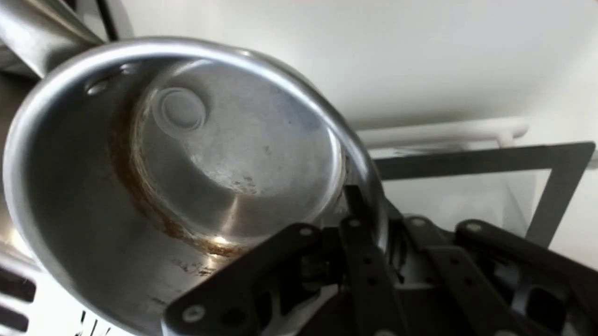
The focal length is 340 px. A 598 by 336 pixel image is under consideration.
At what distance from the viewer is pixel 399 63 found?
0.314 metres

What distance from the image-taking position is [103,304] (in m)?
0.164

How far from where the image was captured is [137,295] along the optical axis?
177 millimetres

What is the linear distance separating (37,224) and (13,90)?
0.837ft

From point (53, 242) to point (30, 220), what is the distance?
1.4cm

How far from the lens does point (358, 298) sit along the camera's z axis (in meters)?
0.081

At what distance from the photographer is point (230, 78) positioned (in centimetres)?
17.8

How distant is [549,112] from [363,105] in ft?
0.560

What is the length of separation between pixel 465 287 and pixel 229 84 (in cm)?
14.3

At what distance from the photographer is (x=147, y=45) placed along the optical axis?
12.1cm

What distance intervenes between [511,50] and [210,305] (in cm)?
32.5

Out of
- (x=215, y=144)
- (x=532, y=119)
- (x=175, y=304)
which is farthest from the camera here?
(x=532, y=119)

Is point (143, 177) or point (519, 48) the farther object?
point (519, 48)

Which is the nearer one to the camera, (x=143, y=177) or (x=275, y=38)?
(x=143, y=177)

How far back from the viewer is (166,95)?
18.8 cm

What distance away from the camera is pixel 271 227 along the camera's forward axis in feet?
0.693

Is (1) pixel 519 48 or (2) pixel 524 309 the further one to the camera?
(1) pixel 519 48

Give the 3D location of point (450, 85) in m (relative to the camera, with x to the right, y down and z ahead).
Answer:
(0.139, -0.077, 0.318)

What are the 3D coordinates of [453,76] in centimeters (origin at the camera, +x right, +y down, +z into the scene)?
(14.1, -8.4, 31.4)

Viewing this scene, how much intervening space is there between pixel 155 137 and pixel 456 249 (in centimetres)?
16.8

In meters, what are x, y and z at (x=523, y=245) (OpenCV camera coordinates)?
(0.072, 0.025, 0.111)

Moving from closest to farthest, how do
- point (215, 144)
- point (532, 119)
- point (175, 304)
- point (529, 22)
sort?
point (175, 304) → point (215, 144) → point (529, 22) → point (532, 119)

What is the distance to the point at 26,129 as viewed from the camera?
13.5cm
